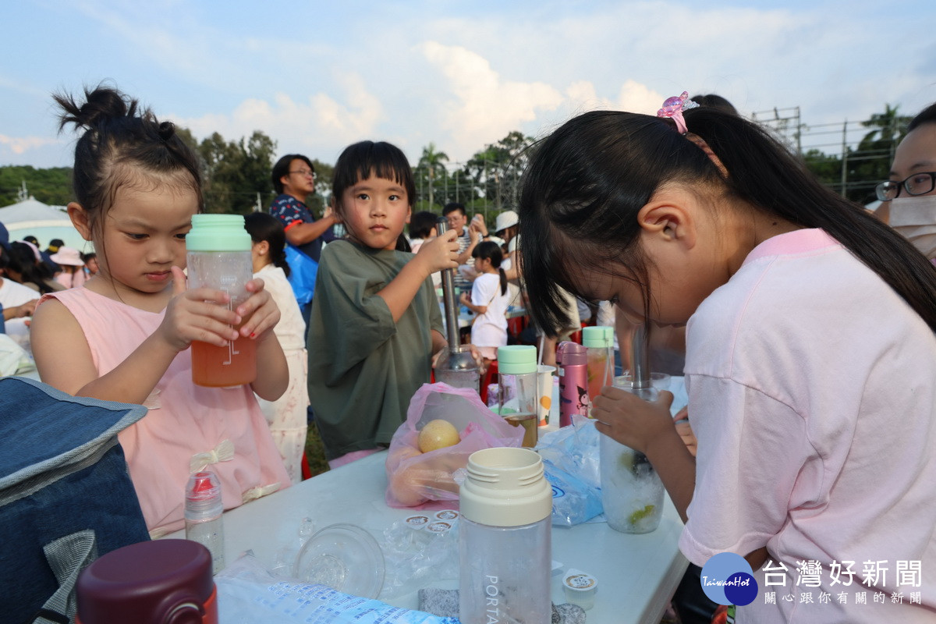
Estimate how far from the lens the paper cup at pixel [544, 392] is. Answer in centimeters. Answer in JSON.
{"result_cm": 119.7}
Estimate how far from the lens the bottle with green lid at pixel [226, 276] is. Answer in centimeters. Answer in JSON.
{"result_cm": 74.3}
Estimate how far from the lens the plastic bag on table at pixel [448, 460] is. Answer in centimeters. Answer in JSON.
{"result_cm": 82.5}
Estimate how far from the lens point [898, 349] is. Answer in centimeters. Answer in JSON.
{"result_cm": 58.5}
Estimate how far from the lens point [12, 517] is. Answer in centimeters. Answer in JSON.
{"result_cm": 47.7}
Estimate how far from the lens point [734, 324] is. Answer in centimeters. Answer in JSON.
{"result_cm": 56.7}
